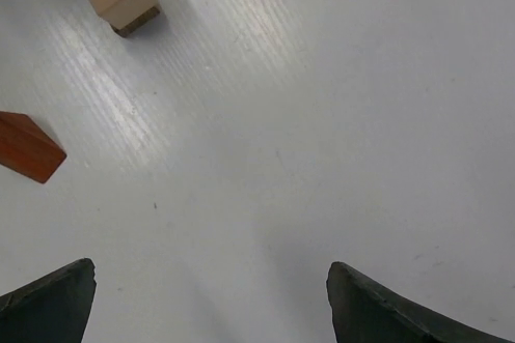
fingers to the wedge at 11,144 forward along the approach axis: 123 millimetres
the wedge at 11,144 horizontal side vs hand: Left
